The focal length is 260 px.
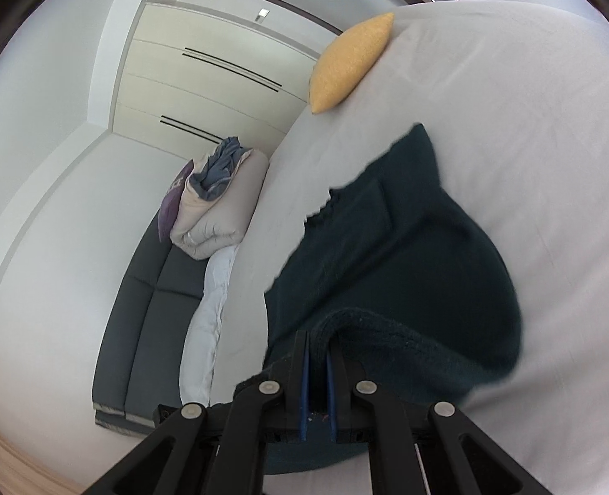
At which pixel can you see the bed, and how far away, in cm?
[523,158], 16.2 cm

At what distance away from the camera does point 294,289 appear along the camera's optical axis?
19.10 inches

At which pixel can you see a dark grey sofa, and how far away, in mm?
[148, 299], 1536 mm

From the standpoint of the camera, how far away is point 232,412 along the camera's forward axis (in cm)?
6.2

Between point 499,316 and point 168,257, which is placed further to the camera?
point 168,257

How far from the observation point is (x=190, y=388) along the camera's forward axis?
3.323ft

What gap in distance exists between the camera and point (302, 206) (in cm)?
70.7

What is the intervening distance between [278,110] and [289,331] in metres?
2.492

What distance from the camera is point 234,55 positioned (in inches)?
74.39

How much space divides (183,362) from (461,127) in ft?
4.766

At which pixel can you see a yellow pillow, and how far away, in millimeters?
[348,62], 637 millimeters

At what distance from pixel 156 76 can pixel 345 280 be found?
9.633 feet

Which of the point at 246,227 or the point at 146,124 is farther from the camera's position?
the point at 146,124

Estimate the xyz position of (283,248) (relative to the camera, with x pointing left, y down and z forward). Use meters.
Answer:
(0.057, 0.002, 0.714)

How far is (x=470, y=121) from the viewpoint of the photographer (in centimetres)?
23.8

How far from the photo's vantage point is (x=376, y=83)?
22.25 inches

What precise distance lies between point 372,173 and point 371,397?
366 mm

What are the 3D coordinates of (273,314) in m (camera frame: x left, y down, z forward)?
(0.067, 0.143, 0.533)

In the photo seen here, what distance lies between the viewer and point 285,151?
1364 mm

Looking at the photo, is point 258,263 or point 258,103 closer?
point 258,263
